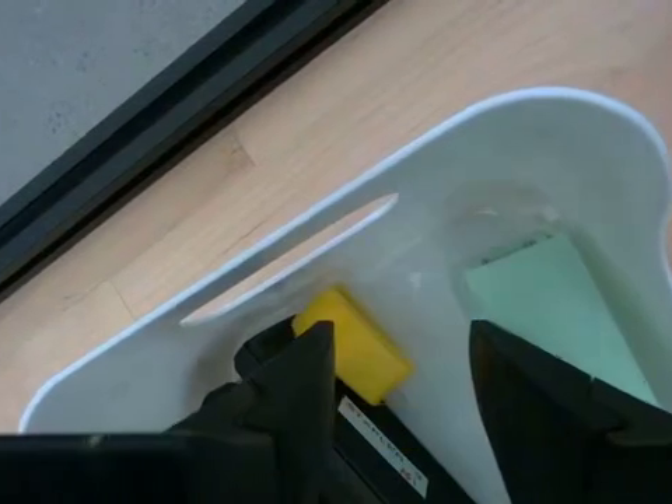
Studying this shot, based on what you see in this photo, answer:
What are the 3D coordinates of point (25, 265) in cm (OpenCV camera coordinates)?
(-12.1, 0.5, 18.1)

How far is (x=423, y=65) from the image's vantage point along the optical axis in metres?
0.152

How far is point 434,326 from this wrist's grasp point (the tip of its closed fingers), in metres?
0.042

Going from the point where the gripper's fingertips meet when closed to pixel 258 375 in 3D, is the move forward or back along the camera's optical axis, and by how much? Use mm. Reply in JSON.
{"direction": "back", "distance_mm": 32}

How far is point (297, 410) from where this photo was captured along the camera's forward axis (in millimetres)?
69

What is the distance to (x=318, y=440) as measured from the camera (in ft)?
0.278

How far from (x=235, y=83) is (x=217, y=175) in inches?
1.43

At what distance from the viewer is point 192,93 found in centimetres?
15.1

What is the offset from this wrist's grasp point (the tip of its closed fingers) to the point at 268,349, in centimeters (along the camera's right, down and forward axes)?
(-3.4, 0.7, 1.9)

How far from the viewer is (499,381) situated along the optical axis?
8.6 cm

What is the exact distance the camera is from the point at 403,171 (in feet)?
0.281

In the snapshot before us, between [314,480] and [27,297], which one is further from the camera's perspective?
[27,297]

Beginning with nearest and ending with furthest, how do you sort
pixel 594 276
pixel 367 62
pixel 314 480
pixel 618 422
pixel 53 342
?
pixel 618 422, pixel 314 480, pixel 594 276, pixel 367 62, pixel 53 342

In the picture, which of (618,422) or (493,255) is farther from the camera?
(493,255)

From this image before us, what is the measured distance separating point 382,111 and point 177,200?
0.273 ft

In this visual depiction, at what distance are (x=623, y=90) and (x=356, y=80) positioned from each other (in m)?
0.086

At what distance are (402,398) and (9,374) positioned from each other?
16.3 centimetres

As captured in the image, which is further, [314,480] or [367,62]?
[367,62]

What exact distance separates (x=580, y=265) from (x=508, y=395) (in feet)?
0.206

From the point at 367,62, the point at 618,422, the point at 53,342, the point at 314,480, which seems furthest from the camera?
the point at 53,342

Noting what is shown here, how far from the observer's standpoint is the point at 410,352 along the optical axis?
149mm

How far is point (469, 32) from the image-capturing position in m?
0.148

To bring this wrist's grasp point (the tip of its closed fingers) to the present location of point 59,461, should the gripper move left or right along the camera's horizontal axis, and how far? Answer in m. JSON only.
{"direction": "left", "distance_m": 0.037}

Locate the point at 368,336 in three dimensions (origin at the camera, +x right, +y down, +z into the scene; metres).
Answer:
(0.010, 0.024, 0.129)

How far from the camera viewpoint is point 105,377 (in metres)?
0.107

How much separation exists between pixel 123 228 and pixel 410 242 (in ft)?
0.365

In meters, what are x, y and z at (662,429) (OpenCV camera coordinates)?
(0.043, 0.023, 0.056)
